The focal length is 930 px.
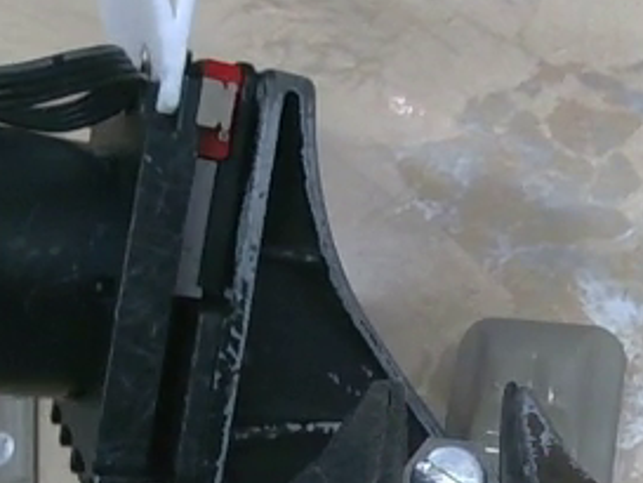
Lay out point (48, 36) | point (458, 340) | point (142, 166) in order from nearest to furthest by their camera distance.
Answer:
point (142, 166), point (458, 340), point (48, 36)

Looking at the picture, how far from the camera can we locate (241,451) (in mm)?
200

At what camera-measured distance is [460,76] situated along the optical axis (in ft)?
1.061

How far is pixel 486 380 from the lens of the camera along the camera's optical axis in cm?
25.6

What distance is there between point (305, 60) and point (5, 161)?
0.587ft

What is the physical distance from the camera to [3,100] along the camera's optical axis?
0.605 ft

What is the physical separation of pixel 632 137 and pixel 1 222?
195mm

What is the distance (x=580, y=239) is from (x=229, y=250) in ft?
0.436

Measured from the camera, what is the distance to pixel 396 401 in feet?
0.442

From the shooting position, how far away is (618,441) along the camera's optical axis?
10.03 inches

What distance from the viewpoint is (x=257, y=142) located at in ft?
0.624

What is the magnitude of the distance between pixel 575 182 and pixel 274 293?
0.433ft

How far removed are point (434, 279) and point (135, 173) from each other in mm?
137

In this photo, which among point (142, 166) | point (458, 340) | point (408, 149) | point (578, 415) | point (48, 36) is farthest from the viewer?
point (48, 36)

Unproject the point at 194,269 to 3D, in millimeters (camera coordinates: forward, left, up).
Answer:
(194, 25, -6)

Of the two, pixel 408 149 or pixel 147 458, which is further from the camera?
pixel 408 149

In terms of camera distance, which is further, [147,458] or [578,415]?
[578,415]

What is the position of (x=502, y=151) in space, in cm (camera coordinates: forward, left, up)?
(30.6, -6.1, 3.0)

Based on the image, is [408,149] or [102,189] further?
[408,149]

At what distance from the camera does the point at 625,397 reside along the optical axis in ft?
0.850

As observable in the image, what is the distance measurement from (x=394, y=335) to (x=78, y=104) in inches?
5.23

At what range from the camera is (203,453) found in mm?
188

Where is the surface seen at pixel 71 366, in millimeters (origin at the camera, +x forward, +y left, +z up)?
(191, 49, -25)
